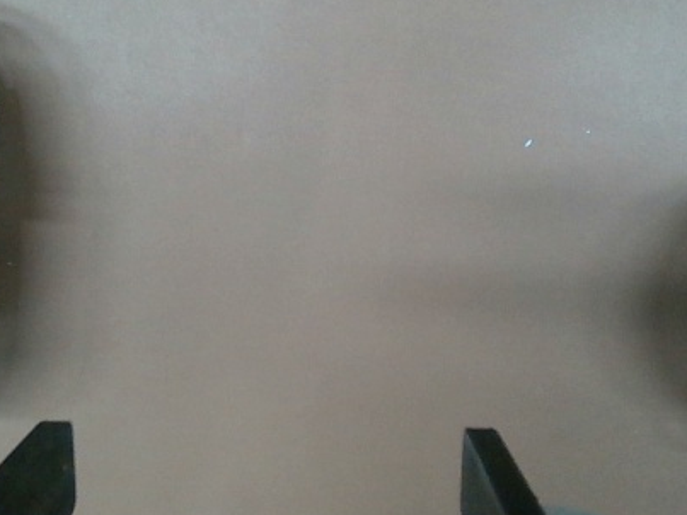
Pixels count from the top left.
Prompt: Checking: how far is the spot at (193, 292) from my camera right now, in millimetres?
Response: Approximately 646 mm.

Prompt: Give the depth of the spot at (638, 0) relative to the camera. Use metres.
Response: Approximately 0.590 m.

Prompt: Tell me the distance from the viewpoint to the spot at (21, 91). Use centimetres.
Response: Approximately 59.9 cm.

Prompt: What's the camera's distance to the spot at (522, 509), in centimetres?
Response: Approximately 12.2 cm.

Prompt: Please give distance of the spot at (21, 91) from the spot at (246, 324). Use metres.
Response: Approximately 0.310 m.

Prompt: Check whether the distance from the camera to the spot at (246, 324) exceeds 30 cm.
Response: Yes.

